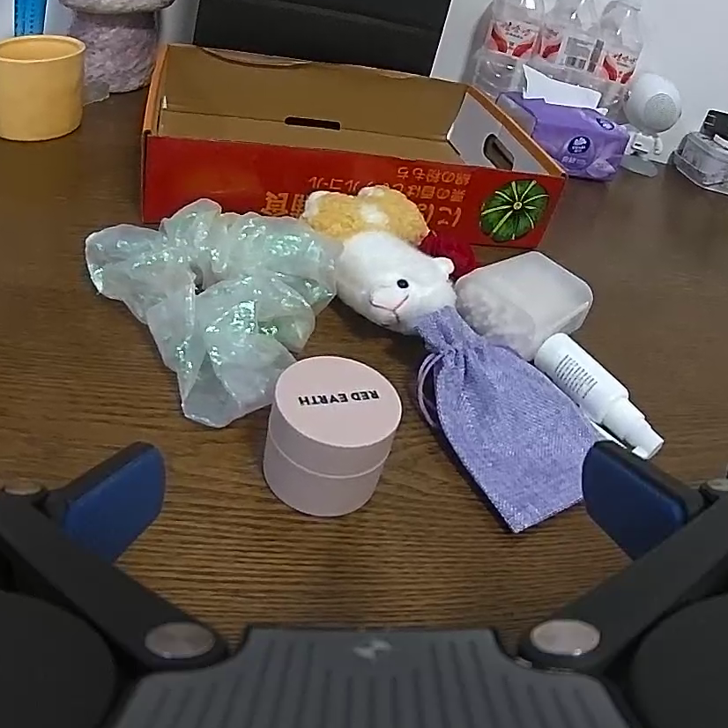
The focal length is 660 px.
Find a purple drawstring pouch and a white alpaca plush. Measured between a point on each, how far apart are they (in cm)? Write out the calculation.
Purple drawstring pouch: at (515, 432), depth: about 35.1 cm
White alpaca plush: at (388, 280), depth: about 38.4 cm
Difference across the image: about 10.9 cm
Depth difference = 38.4 - 35.1 = 3.3 cm
Distance = sqrt(difference across the image^2 + depth difference^2) = sqrt(10.9^2 + 3.3^2) = 11.4 cm
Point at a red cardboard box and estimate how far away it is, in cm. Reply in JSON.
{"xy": [280, 114], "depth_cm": 66.5}
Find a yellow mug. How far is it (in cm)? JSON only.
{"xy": [26, 82], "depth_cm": 49.7}
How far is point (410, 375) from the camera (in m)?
0.386
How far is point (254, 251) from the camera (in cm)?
36.3
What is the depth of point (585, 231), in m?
0.625
